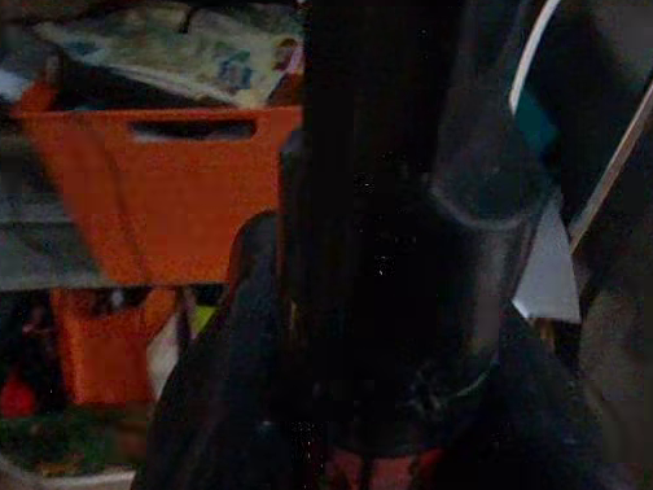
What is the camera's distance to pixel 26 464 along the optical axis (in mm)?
751

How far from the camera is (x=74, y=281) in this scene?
58.5cm

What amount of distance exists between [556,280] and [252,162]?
35.2 centimetres

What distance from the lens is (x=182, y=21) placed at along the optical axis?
55.3 centimetres

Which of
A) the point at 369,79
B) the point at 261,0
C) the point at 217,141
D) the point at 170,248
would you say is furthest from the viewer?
the point at 261,0

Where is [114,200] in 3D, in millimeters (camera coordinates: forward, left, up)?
(478, 193, 41)

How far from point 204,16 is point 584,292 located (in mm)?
599

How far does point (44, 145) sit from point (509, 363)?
45.9cm

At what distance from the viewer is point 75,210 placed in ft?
1.587

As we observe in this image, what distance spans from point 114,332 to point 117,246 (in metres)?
0.143

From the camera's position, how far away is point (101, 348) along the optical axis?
0.628 m

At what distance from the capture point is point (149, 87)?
464 mm

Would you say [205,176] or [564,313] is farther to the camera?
[564,313]

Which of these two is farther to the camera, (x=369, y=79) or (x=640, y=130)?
(x=640, y=130)

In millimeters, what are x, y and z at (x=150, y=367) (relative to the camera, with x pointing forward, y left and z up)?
(666, 221, -154)

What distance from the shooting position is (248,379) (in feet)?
0.193

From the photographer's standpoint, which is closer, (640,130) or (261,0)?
(640,130)

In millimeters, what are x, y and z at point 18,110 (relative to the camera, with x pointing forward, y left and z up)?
(430, 255, 111)

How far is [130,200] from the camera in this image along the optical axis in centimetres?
47.9

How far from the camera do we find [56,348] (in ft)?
2.306

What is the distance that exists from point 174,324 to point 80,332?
0.399 feet

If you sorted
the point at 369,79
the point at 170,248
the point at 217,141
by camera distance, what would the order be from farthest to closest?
the point at 170,248, the point at 217,141, the point at 369,79
